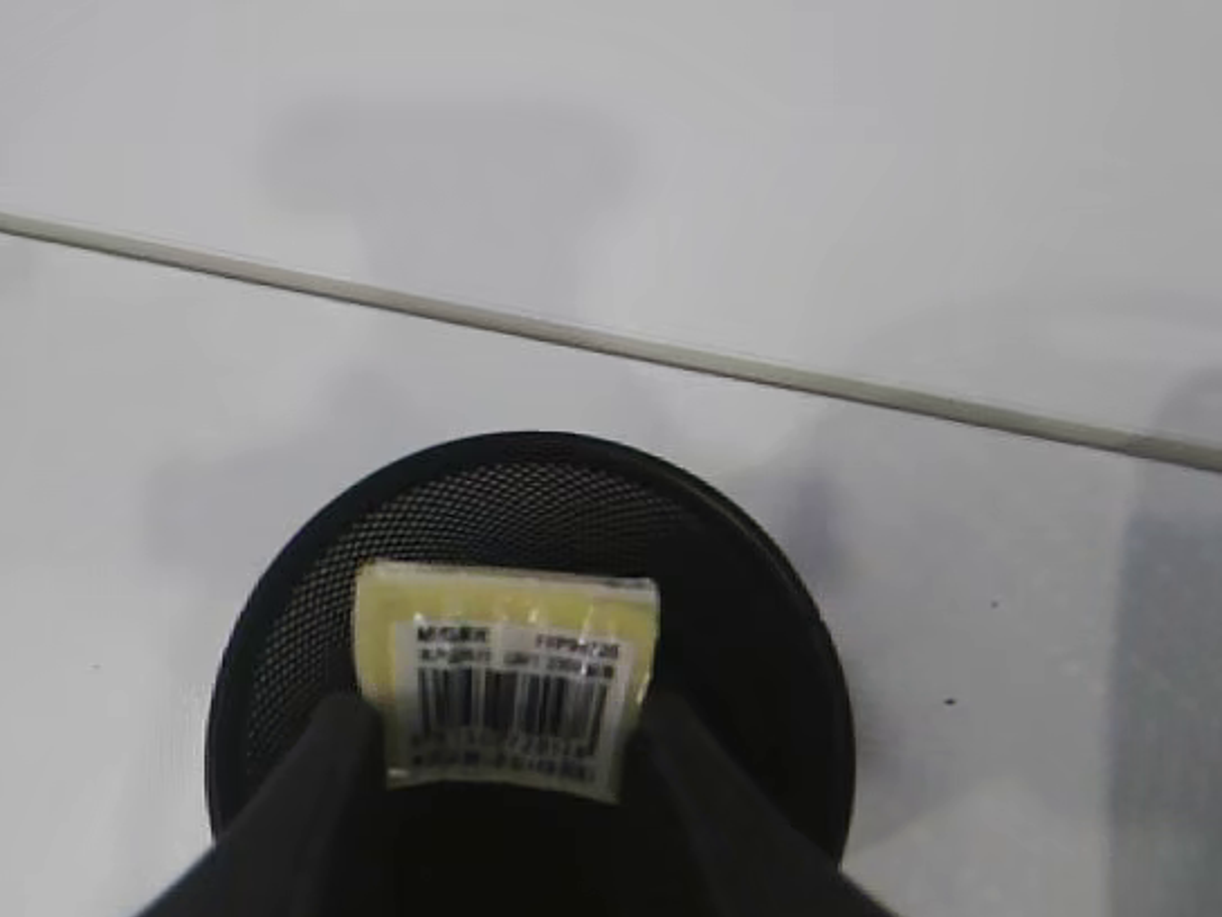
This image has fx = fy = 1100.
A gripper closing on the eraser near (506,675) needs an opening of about 1.2in.
